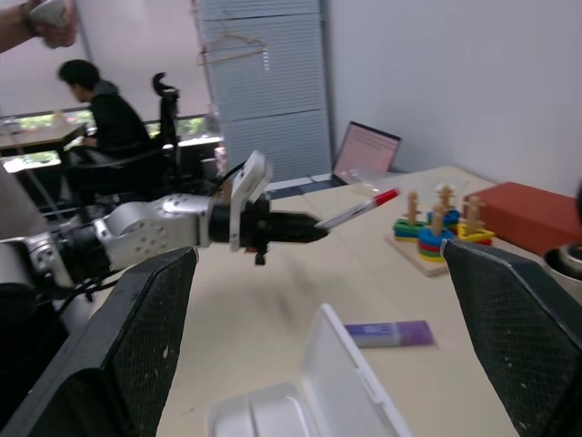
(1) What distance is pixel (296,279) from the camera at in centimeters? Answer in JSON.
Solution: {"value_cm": 52.5}
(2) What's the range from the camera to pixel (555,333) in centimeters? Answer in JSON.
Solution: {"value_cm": 6.0}
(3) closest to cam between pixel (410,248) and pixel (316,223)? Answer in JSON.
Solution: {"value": "pixel (316,223)"}
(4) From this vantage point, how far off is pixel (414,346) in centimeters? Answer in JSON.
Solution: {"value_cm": 38.6}
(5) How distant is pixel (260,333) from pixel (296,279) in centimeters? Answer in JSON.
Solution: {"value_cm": 12.4}
